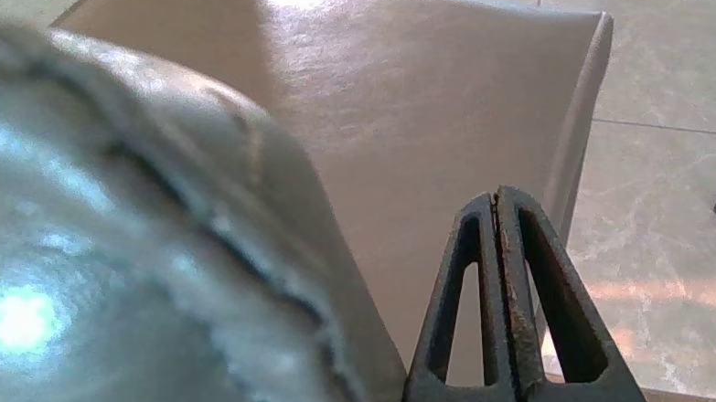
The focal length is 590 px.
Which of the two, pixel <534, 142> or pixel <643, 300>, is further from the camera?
Pixel <643, 300>.
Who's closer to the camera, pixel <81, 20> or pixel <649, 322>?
Pixel <81, 20>.
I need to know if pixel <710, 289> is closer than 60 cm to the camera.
No.
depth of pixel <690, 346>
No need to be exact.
87 cm.
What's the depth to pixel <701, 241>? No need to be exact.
101 cm.
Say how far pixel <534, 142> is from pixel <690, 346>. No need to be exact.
75 cm.
